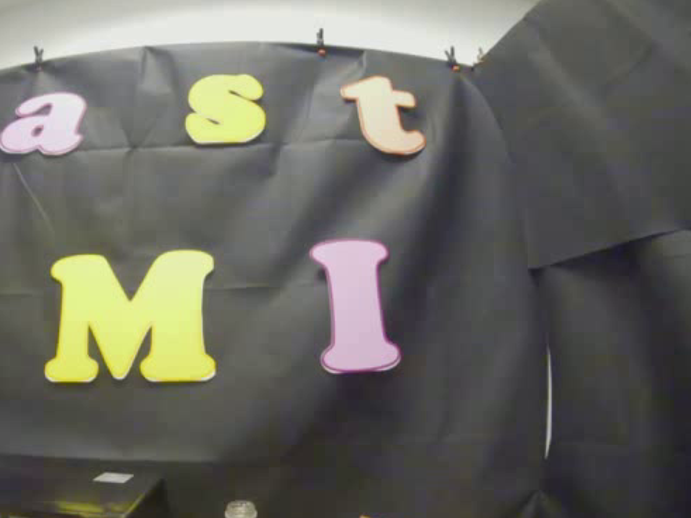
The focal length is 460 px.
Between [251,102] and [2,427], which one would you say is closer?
[2,427]

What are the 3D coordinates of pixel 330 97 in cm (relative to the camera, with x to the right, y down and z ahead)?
(-1.6, -49.9, 116.6)

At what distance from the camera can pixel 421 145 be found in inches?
45.21

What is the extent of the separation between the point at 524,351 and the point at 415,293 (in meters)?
0.30

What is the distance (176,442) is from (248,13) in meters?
1.49

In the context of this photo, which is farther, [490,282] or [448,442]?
[490,282]

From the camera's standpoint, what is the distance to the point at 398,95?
1212 millimetres

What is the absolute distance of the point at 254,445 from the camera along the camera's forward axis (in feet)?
2.61

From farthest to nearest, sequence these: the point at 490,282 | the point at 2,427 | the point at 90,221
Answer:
the point at 490,282
the point at 90,221
the point at 2,427

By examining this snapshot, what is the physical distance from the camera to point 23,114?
0.93 m

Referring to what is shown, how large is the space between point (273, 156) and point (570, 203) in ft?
2.29

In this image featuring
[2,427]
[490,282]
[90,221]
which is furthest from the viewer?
[490,282]

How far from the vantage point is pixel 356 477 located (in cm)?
82.0

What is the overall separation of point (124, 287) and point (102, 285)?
5.1 centimetres

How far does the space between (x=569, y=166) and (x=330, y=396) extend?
810 millimetres

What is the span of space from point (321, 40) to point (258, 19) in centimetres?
24.3

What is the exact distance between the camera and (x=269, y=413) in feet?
2.71

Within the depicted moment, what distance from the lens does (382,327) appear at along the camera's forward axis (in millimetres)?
944

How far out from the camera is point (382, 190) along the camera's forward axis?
1079 mm

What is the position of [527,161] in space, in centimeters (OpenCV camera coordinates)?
(48.6, -30.7, 110.5)

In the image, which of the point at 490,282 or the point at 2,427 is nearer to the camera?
the point at 2,427

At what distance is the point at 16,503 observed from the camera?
370 mm

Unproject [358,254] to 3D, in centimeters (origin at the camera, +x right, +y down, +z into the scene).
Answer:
(2.8, -1.3, 99.4)
